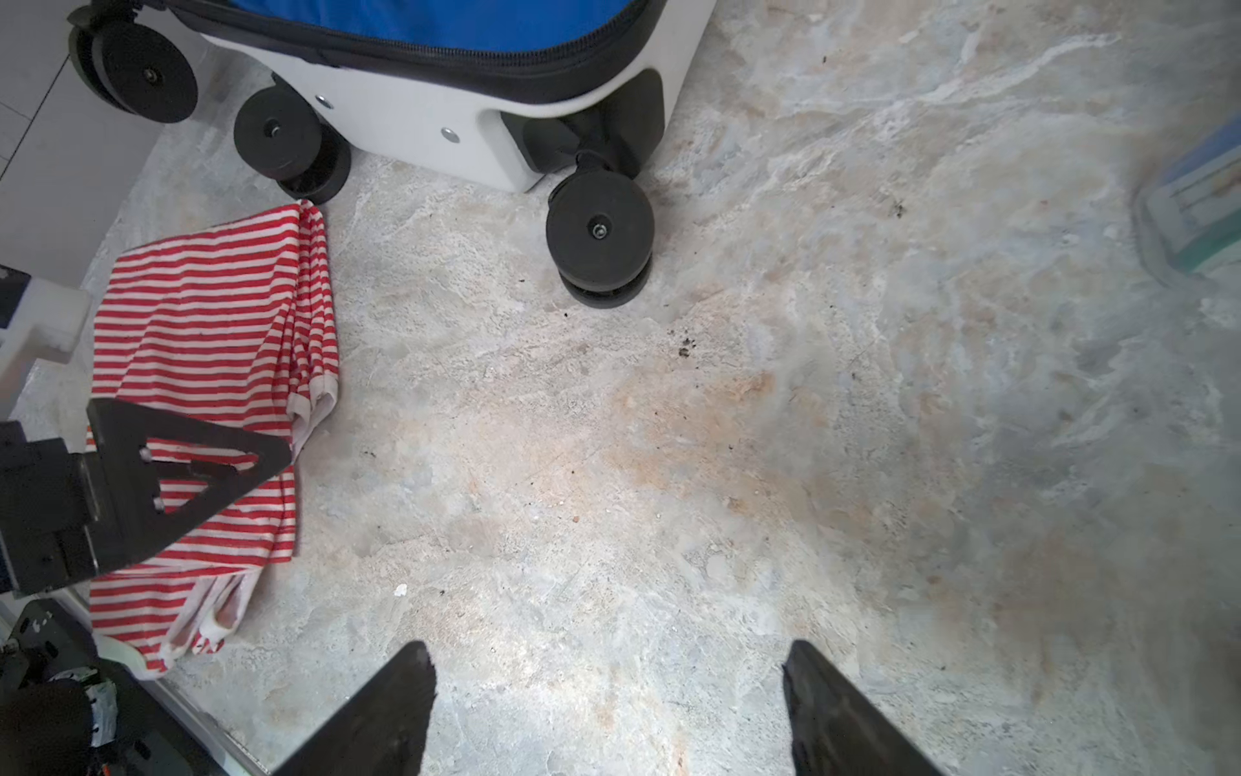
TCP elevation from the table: 14.7 cm
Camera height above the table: 24.6 cm
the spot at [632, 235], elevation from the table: 4.0 cm
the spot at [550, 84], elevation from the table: 9.7 cm
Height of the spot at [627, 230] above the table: 4.1 cm
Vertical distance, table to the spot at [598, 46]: 10.1 cm
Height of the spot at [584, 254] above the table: 4.4 cm
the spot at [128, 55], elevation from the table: 6.7 cm
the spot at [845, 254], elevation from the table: 0.0 cm
